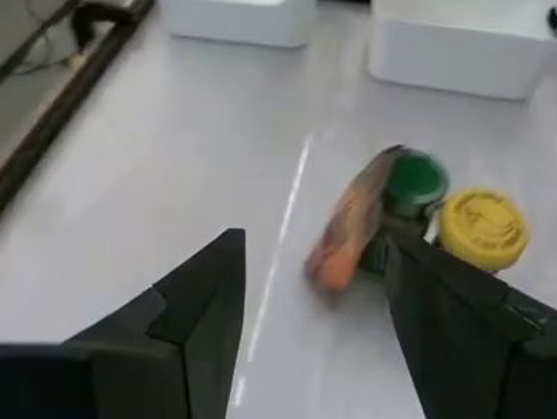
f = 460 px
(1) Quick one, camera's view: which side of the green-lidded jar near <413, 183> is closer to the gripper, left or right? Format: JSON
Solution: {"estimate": "left"}
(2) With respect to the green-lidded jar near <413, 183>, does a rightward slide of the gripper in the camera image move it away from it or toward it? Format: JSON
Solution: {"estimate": "toward it"}
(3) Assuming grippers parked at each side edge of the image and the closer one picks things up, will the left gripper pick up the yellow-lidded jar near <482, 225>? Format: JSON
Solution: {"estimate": "no"}
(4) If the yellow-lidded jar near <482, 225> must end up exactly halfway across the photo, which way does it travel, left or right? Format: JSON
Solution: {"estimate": "left"}
